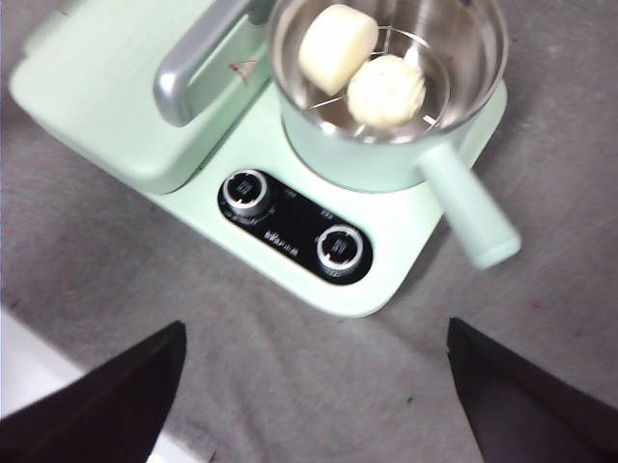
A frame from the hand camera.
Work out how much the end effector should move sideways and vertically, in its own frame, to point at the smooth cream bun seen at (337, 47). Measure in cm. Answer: Shift 1.4 centimeters to the right and 8.1 centimeters up.
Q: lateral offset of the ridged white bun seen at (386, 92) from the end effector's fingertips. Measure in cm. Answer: Just about 4.7 centimeters to the right.
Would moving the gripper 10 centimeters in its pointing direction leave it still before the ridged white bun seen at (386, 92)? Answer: Yes.
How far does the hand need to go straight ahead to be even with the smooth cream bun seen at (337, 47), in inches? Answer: About 8.6 inches, forward only.
